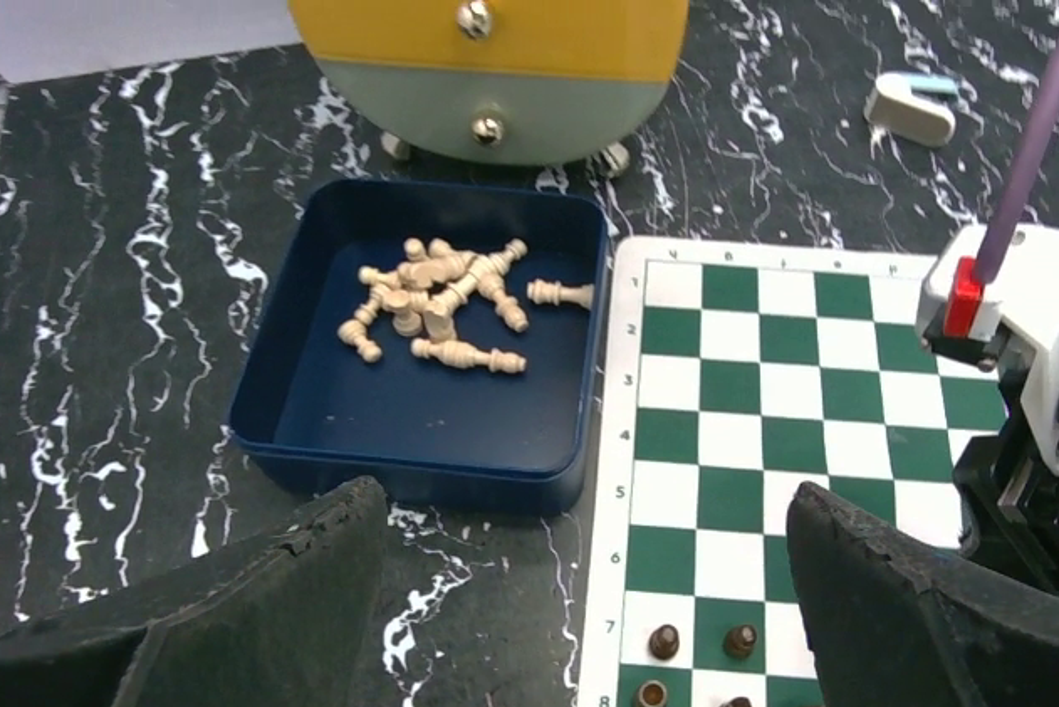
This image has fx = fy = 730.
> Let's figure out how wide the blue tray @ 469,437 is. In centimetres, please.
19.1
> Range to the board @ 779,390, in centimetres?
43.9
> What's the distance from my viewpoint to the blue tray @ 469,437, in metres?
0.422
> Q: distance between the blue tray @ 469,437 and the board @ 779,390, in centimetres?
18.7
